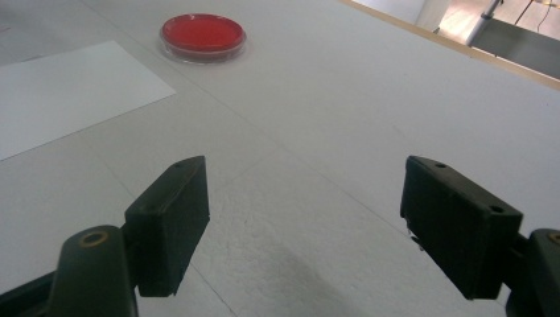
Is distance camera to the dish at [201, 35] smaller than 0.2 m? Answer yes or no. No.
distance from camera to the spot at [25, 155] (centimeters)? 16.4 cm.
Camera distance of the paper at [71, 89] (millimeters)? 210 mm.
